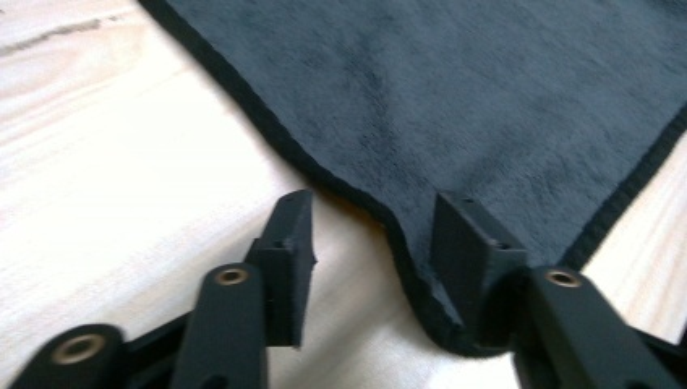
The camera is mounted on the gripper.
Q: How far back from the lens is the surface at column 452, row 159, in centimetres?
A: Maybe 16.1 cm.
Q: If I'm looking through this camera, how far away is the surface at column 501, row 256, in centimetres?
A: Estimated at 7.2 cm.
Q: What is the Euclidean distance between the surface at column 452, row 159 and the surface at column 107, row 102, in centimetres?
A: Somewhere around 14.8 cm.
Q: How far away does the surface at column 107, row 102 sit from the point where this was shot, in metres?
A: About 0.142 m.
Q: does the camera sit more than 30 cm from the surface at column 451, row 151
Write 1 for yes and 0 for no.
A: 0
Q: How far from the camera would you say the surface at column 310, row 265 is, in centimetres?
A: The camera is 9.5 cm from the surface at column 310, row 265.
